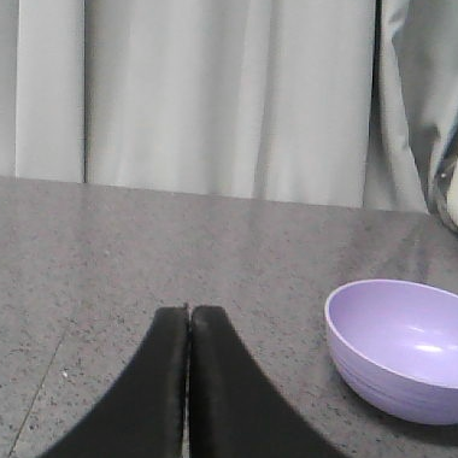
(1) How far ahead of the fingertips is the lavender bowl at pixel (418,350), measured along the gripper's pointing direction (centimetres)? Roughly is fine. Digits only.
Solution: 29
(2) Looking at the image, is the lavender bowl at pixel (418,350) situated on the gripper's left or right?
Solution: right
